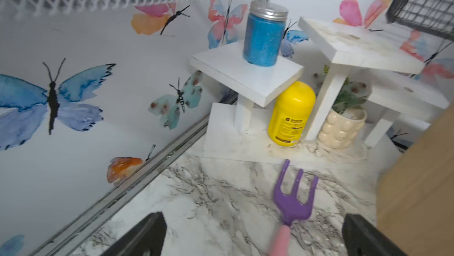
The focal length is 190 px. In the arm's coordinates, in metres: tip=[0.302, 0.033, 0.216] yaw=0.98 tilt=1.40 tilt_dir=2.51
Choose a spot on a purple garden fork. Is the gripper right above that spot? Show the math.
Purple garden fork: pixel (296, 200)
Going straight down, the gripper lands: below the image
Offset right in the image: about 0.115 m
Offset up in the image: about 0.135 m
Image right, in the arm's axes = (cos(yaw), sin(yaw)) = (cos(0.98), sin(0.98)) = (0.557, 0.830)
Image up, in the arm's axes = (-sin(yaw), cos(yaw)) = (-0.830, 0.557)
Move = offset right * image right + offset up * image up = 0.115 * (0.557, 0.830) + 0.135 * (-0.830, 0.557) = (-0.048, 0.171) m
Target = tip + move = (0.302, 0.033) + (-0.048, 0.171) = (0.254, 0.204) m
Length of the move = sqrt((-0.048)^2 + 0.171^2) = 0.178 m
Lined up (within 0.02 m)? 0.178 >= 0.02, so no
